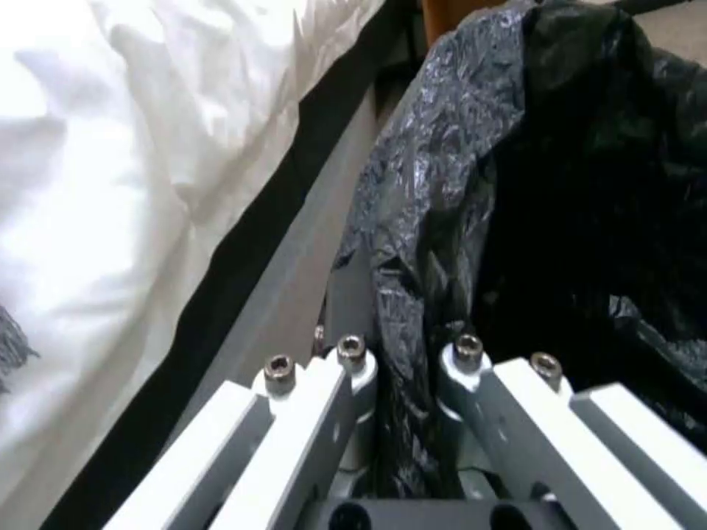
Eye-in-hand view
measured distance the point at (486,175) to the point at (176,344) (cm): 36.7
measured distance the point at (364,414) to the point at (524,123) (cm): 10.6
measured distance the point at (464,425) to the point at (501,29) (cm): 10.7
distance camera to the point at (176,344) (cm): 39.0
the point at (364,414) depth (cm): 9.8
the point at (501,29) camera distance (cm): 13.2
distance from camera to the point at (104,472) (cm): 32.2
